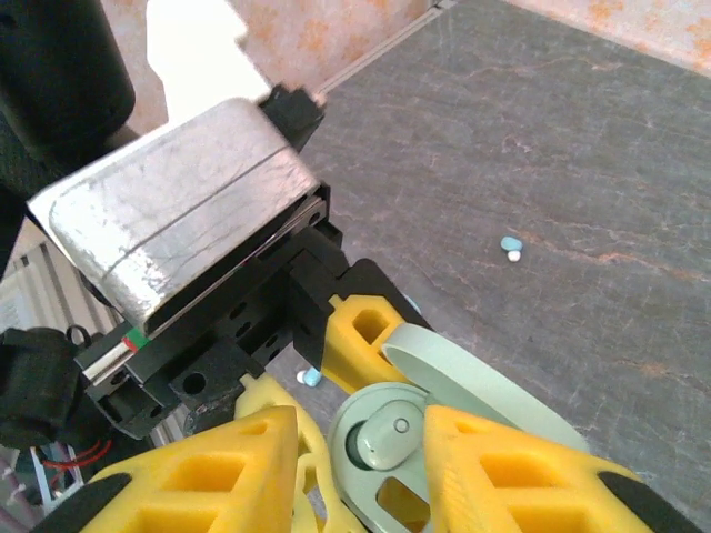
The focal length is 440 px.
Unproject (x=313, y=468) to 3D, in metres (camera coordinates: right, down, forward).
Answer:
(-0.013, 0.057, 0.121)

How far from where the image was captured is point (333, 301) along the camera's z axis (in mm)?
137

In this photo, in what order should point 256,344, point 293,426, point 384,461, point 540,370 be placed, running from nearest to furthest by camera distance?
point 293,426 → point 384,461 → point 256,344 → point 540,370

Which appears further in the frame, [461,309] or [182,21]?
[461,309]

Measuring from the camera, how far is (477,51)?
24.75 inches

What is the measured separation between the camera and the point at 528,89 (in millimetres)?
565

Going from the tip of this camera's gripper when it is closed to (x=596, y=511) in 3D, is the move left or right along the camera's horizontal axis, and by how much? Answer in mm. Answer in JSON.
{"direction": "right", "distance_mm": 30}

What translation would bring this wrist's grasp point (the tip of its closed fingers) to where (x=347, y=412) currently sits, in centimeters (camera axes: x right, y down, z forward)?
(-0.4, 1.0, 3.7)

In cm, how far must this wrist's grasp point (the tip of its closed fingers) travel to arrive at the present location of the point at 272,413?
2.0

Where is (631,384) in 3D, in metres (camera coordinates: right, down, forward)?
(0.229, 0.103, 0.363)

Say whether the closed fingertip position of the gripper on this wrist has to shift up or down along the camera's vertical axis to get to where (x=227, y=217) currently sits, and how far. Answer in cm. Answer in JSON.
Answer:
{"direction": "up", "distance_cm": 4.3}

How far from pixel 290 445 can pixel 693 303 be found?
1.422 ft

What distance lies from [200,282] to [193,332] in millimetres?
42

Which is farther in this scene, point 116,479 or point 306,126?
point 306,126

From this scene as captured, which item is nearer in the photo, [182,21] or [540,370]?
[182,21]

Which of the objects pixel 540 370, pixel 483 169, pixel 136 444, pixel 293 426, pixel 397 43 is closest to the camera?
pixel 293 426

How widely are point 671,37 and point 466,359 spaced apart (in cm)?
62.3

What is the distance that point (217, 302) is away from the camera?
126 millimetres

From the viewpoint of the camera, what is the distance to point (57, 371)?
0.361 metres

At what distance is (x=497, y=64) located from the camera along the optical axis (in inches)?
23.74

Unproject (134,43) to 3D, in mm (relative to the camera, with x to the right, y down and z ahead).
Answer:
(-285, -277, 544)

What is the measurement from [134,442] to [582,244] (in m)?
0.488

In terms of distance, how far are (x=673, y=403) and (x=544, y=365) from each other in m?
0.099

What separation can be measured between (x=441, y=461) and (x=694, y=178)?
514 millimetres

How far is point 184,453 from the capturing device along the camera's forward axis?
0.070 metres

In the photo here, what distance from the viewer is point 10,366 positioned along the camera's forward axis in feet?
1.108

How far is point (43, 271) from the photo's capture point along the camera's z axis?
593mm
